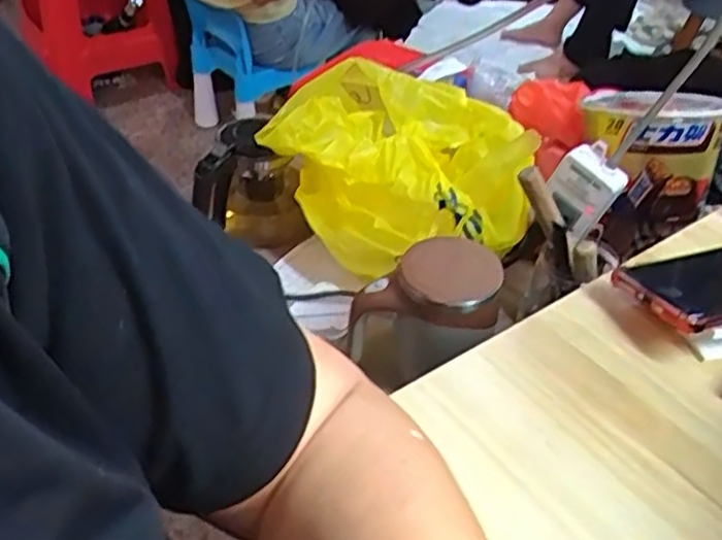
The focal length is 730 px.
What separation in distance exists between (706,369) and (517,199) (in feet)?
0.89

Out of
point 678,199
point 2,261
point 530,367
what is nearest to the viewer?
point 2,261

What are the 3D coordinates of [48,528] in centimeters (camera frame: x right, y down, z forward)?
(-7.5, 6.2, 17.4)

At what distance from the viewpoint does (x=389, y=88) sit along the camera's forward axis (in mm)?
753

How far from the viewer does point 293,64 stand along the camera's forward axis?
5.912ft

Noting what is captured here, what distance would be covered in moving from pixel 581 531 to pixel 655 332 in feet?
0.56

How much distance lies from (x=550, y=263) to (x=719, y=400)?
0.711 ft

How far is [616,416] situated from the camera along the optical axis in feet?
1.50

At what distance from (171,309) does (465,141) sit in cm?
56.9

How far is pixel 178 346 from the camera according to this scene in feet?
0.74

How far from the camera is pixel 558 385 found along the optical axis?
0.47 m

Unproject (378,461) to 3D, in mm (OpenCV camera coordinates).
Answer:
(6, 66, 250)

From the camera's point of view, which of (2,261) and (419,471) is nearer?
(2,261)

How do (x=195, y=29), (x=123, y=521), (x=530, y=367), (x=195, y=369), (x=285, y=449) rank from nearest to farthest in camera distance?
(x=123, y=521) → (x=195, y=369) → (x=285, y=449) → (x=530, y=367) → (x=195, y=29)

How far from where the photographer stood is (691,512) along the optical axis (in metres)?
0.41

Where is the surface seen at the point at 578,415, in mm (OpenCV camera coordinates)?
(135, 91, 454)

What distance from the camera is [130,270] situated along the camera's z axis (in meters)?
0.21

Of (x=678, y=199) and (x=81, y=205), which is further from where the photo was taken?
(x=678, y=199)

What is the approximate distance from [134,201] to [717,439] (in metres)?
0.38

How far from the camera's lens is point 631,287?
19.85 inches

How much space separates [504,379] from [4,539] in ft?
1.16

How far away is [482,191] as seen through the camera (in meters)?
0.74

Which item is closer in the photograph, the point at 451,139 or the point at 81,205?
the point at 81,205
